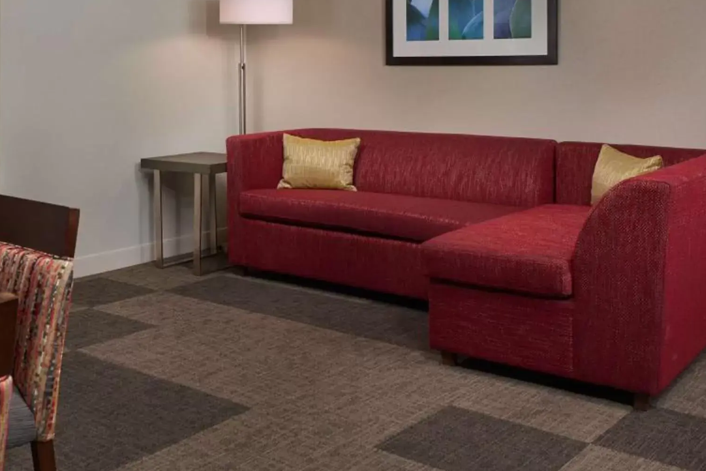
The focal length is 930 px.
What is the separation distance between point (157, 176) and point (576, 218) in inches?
95.1

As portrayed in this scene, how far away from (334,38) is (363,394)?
2.91 meters

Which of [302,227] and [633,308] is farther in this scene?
[302,227]

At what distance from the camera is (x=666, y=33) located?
4.60 m

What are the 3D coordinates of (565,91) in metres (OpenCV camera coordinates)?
(1.08, -0.75, 4.93)

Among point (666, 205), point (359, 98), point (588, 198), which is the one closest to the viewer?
point (666, 205)

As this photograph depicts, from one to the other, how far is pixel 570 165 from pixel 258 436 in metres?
2.48

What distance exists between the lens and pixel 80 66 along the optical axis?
492cm

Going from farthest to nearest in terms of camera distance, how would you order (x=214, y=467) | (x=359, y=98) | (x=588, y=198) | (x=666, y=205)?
(x=359, y=98) → (x=588, y=198) → (x=666, y=205) → (x=214, y=467)

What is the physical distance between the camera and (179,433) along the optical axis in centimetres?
300

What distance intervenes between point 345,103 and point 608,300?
272cm

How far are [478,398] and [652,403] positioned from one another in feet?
1.94

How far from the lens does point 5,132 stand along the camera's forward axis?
455 cm

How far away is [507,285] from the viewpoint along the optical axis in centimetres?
354

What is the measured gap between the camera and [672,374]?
11.5 feet

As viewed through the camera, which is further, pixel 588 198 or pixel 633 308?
pixel 588 198

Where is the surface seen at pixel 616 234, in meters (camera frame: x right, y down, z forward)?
(0.88, -0.01, 3.33)

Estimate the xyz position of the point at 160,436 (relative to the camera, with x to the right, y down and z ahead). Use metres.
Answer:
(-0.62, 0.64, 2.97)

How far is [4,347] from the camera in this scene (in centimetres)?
116

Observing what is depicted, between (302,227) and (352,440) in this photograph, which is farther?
(302,227)

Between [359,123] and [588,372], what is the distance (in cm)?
262

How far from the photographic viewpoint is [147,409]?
125 inches

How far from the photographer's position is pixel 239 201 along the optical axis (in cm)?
510
